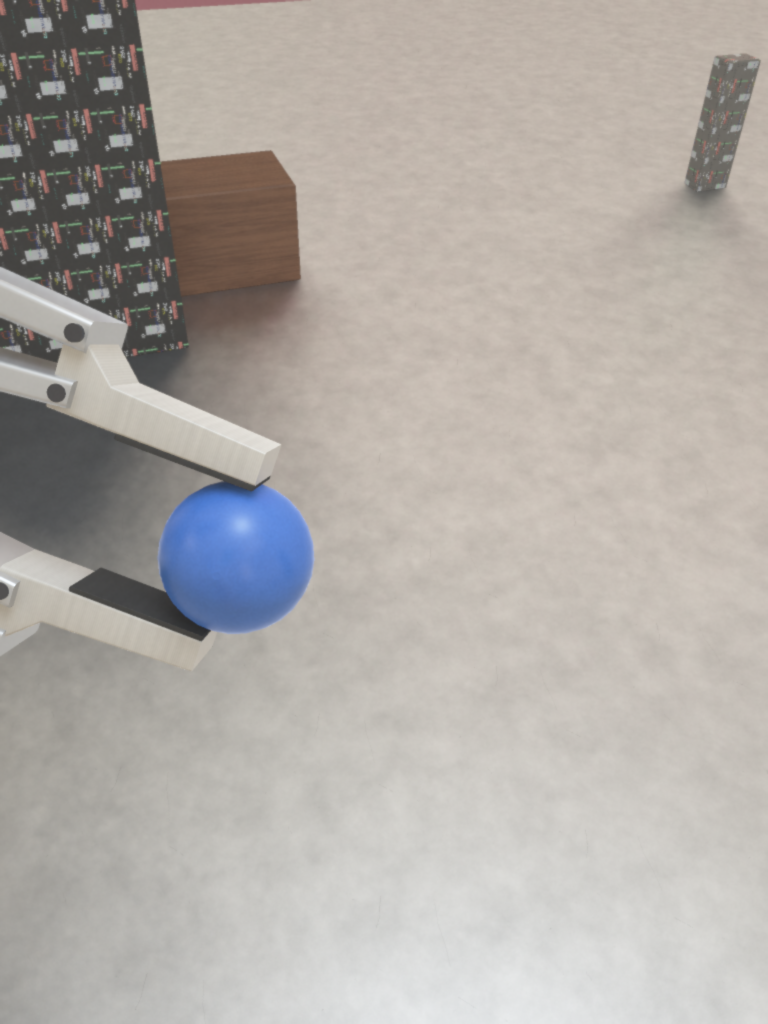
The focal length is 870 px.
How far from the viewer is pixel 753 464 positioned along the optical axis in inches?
65.31

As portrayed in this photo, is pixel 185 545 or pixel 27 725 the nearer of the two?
pixel 185 545

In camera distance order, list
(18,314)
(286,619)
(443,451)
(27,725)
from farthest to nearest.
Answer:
(443,451)
(286,619)
(27,725)
(18,314)

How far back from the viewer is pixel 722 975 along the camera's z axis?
96.7 cm

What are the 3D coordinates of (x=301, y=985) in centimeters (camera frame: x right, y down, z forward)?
(-9.0, 51.8, 95.4)

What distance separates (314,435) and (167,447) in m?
1.507

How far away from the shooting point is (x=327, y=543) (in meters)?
1.481

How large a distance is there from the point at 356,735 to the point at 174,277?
1100 millimetres

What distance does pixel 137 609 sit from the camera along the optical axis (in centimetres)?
22.2

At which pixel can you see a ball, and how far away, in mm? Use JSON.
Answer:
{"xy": [235, 557], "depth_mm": 206}

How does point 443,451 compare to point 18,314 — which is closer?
point 18,314

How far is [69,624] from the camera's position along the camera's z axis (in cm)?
22.3

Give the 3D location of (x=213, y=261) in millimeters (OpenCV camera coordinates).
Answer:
(-410, -602, 2097)

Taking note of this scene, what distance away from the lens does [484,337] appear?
78.83 inches

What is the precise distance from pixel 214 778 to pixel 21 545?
0.972 m

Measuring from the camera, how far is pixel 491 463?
1.651m

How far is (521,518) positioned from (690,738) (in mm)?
485

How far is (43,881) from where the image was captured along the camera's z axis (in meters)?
1.037
